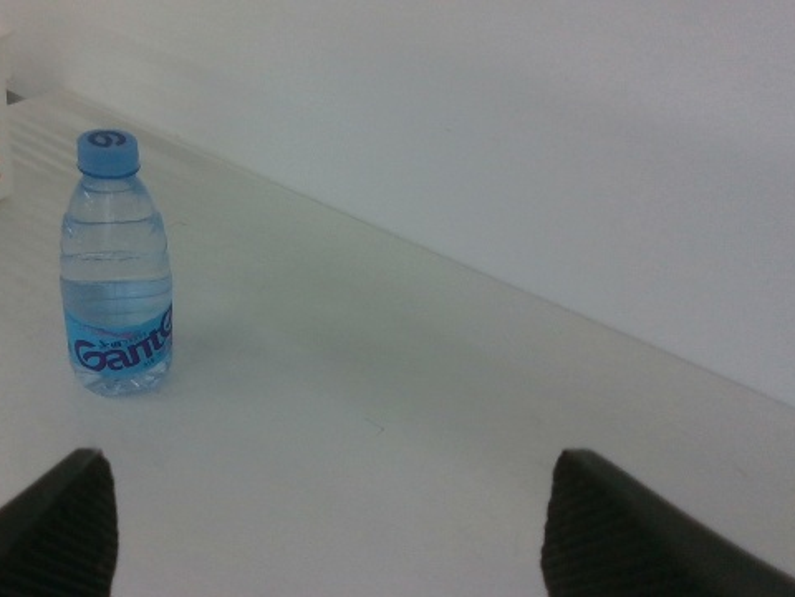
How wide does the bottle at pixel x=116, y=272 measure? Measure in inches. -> 2.4 in
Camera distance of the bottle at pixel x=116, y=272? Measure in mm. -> 415 mm
